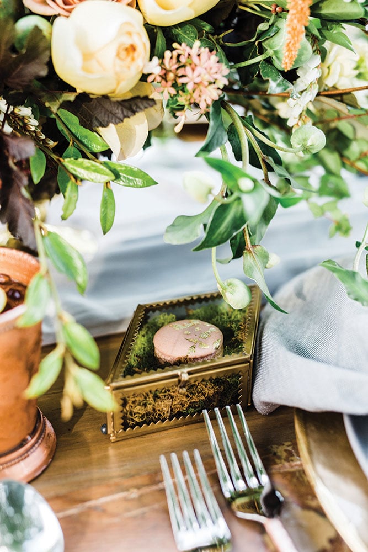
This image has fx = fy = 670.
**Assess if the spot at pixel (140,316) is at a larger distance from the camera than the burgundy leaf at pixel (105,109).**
Yes.

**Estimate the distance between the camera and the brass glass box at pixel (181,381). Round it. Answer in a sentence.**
The camera sees the brass glass box at pixel (181,381) at a depth of 0.40 m.

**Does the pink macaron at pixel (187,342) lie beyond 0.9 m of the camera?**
No.

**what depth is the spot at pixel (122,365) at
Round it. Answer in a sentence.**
Relative to the camera, the spot at pixel (122,365) sits at a depth of 0.41 m.

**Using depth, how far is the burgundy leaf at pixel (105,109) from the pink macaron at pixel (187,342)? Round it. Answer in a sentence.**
As the crow flies, the burgundy leaf at pixel (105,109) to the pink macaron at pixel (187,342) is 0.15 m.

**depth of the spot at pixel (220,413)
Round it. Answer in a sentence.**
The distance from the camera to the spot at pixel (220,413) is 0.43 m.

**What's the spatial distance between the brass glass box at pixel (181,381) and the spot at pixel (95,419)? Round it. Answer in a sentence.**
The straight-line distance between the brass glass box at pixel (181,381) and the spot at pixel (95,419) is 0.07 m.

